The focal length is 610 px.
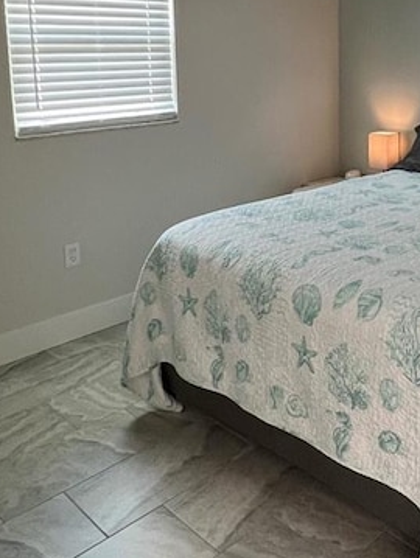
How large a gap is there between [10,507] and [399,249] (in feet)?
5.19

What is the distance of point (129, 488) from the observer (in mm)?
2422

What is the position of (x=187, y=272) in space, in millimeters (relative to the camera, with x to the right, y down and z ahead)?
(-74, -40, 2391)

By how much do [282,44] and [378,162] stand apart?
1.04 metres

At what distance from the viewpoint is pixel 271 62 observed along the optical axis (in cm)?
390

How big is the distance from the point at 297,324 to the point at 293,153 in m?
2.50

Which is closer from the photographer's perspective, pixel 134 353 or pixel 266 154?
pixel 134 353

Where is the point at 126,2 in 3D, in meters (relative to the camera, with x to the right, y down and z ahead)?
(-0.46, -1.52, 3.24)

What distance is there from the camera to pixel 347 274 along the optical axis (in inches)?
76.3

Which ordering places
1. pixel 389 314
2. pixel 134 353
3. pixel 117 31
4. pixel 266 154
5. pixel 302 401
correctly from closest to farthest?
1. pixel 389 314
2. pixel 302 401
3. pixel 134 353
4. pixel 117 31
5. pixel 266 154

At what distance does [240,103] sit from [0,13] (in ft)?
4.98

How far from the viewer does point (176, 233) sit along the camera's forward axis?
99.7 inches

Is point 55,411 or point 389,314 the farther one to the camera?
point 55,411

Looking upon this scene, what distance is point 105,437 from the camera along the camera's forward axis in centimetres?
274

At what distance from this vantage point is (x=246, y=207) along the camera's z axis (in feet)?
8.95

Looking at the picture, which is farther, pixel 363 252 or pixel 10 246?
pixel 10 246

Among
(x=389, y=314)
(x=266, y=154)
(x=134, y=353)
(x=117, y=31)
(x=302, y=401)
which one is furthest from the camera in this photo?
(x=266, y=154)

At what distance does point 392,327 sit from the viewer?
66.9 inches

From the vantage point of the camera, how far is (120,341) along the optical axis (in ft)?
11.6

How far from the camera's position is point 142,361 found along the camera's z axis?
106 inches

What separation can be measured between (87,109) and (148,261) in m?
1.18

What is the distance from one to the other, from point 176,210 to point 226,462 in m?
1.72

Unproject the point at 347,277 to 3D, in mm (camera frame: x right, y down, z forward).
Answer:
(435, -10, 1920)
